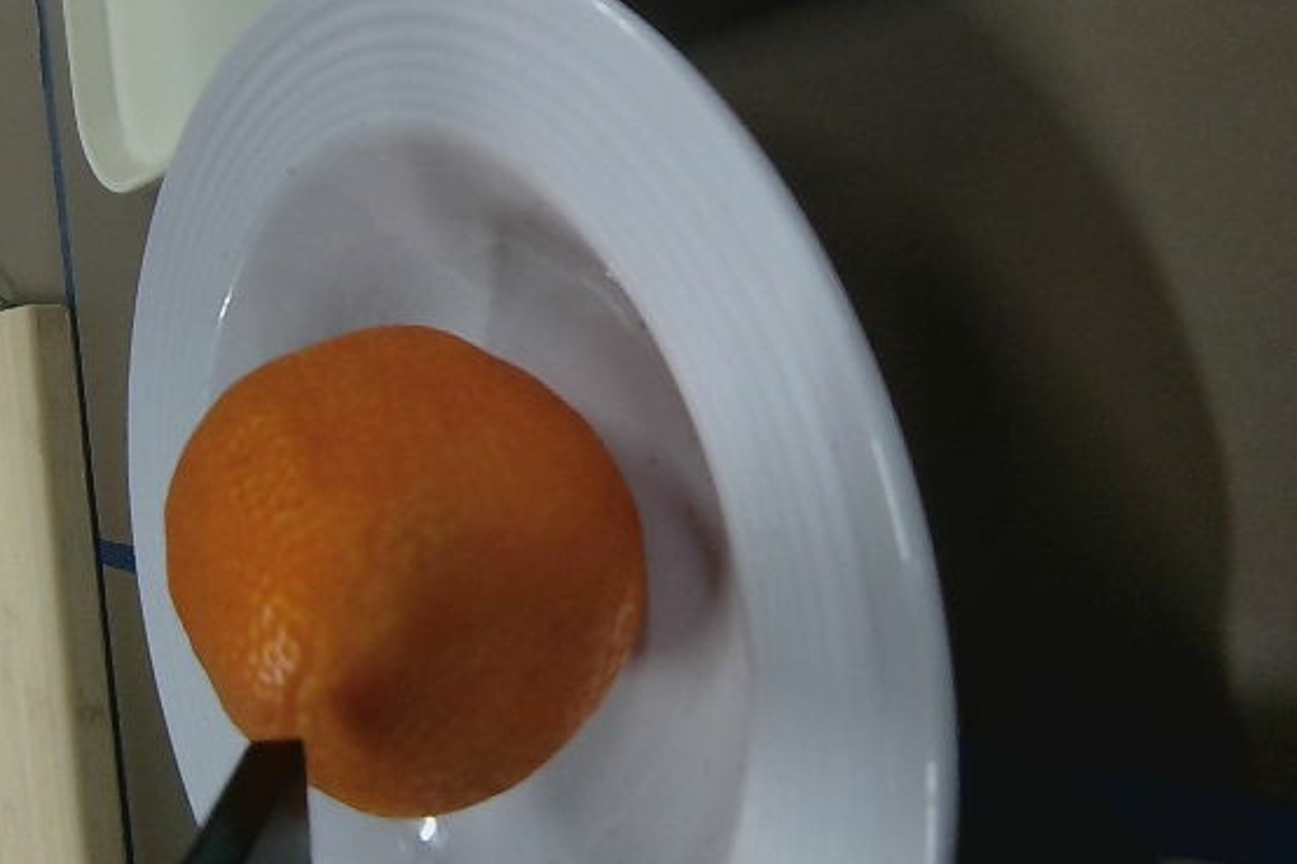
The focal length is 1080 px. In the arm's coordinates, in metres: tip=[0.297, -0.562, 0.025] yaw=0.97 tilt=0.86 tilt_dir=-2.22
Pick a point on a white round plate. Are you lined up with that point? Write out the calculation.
White round plate: pixel (450, 141)
Going straight down, the gripper lands at: (703, 736)
Error right in the image ≈ -0.032 m
Error up in the image ≈ 0.094 m
Image right, in the arm's axes = (cos(yaw), sin(yaw)) = (cos(0.97), sin(0.97)) = (0.565, 0.825)
Image up, in the arm's axes = (-sin(yaw), cos(yaw)) = (-0.825, 0.565)
Move = error right * image right + error up * image up = -0.032 * (0.565, 0.825) + 0.094 * (-0.825, 0.565) = (-0.096, 0.027) m
New position = tip + move = (0.297, -0.562) + (-0.096, 0.027) = (0.201, -0.535) m
Distance to move = sqrt((-0.096)^2 + 0.027^2) = 0.100 m
Lined up (within 0.02 m)? 0.100 >= 0.02, so no
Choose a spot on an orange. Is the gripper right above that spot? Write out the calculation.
Orange: pixel (410, 570)
Going straight down, the gripper lands at: (703, 736)
Error right in the image ≈ -0.007 m
Error up in the image ≈ 0.033 m
Image right, in the arm's axes = (cos(yaw), sin(yaw)) = (cos(0.97), sin(0.97)) = (0.565, 0.825)
Image up, in the arm's axes = (-sin(yaw), cos(yaw)) = (-0.825, 0.565)
Move = error right * image right + error up * image up = -0.007 * (0.565, 0.825) + 0.033 * (-0.825, 0.565) = (-0.031, 0.013) m
New position = tip + move = (0.297, -0.562) + (-0.031, 0.013) = (0.266, -0.549) m
Distance to move = sqrt((-0.031)^2 + 0.013^2) = 0.034 m
Lined up (within 0.02 m)? 0.034 >= 0.02, so no
